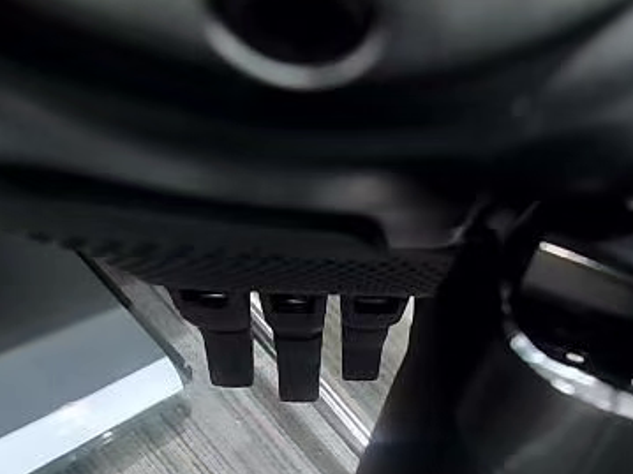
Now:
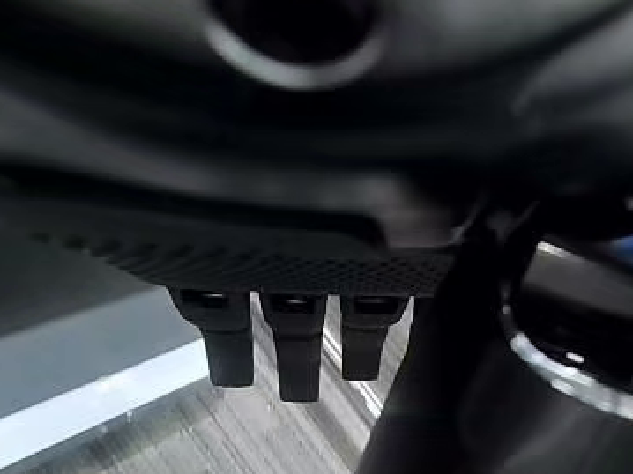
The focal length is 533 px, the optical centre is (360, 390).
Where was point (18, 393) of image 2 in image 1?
out of view
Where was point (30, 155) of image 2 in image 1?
on the gripper
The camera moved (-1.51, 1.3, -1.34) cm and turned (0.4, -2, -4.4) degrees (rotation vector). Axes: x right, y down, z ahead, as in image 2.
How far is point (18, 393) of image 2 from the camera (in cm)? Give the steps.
In image 1: out of view, so can't triangulate
Depth by eye ≈ 45.9 cm
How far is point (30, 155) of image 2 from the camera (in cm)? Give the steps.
In image 1: it moves with the camera, so can't triangulate
Depth by eye ≈ 5.2 cm
